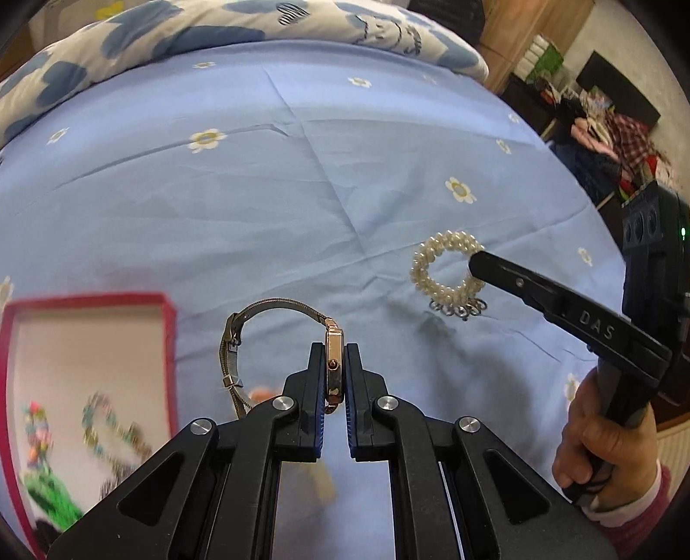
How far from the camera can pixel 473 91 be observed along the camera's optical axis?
2.159 feet

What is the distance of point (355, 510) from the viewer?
0.435ft

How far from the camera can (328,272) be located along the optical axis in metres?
0.219

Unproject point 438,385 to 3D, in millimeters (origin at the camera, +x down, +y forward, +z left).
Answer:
(85, 195, -77)

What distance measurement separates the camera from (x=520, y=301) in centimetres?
26.3

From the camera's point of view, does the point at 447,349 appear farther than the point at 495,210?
No

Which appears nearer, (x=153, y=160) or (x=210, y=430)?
(x=210, y=430)

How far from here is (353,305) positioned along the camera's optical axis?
211 mm

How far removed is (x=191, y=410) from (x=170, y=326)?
0.195 ft

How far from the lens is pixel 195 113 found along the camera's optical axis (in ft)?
0.901

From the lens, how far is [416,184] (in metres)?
0.304

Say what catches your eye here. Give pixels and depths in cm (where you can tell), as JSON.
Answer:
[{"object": "watch", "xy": [333, 367], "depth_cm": 10.3}, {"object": "cloud-print quilt", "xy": [215, 24]}, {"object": "red-rimmed box", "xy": [168, 345], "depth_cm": 14.0}, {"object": "blue flowered bed sheet", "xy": [258, 193], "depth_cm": 23.7}, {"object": "pearl bracelet", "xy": [426, 275]}]

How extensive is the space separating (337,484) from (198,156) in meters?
0.332

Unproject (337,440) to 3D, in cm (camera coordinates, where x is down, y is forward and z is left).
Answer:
(10.8, 15.8, 0.4)

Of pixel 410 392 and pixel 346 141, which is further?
pixel 346 141

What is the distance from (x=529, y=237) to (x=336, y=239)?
0.991ft

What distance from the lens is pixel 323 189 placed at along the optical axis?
0.851ft

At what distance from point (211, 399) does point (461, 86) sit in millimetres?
978
